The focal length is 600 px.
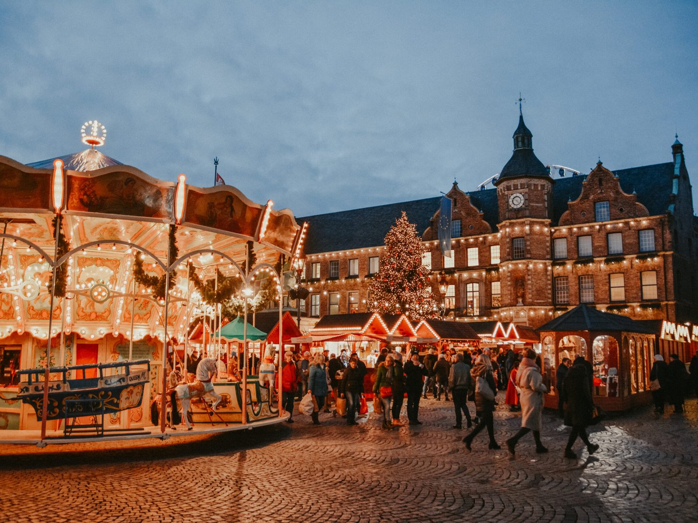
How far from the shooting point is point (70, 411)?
387 inches

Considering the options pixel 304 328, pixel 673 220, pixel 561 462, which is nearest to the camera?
pixel 561 462

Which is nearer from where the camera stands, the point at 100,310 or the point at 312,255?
the point at 100,310

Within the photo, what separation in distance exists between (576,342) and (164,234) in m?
11.6

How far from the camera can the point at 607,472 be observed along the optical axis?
8532 millimetres

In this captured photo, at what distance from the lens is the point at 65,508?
663cm

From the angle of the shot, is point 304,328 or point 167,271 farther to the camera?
point 304,328

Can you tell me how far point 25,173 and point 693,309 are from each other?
41.9 meters

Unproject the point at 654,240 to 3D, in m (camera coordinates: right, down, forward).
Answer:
(18.94, -1.31, 37.07)

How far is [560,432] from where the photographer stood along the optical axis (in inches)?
498

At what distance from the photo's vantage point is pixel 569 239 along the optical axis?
3966 cm

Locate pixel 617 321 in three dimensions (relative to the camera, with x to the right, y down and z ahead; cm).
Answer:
(780, 176, 1738)

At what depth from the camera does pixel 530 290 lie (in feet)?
128

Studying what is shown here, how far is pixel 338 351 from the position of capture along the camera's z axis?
32.9m

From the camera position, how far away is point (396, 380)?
1361 cm

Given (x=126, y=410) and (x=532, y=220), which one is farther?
(x=532, y=220)

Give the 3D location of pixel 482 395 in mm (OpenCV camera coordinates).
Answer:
(2272, 2290, 10161)

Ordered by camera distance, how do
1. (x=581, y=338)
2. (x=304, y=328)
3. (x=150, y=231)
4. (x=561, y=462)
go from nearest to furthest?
(x=561, y=462) → (x=150, y=231) → (x=581, y=338) → (x=304, y=328)

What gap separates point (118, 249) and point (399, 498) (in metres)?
8.68

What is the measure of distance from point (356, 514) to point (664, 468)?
5160 millimetres

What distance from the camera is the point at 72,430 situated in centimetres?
1046

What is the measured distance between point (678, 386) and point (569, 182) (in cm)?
2963

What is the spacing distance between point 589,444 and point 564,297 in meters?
31.2
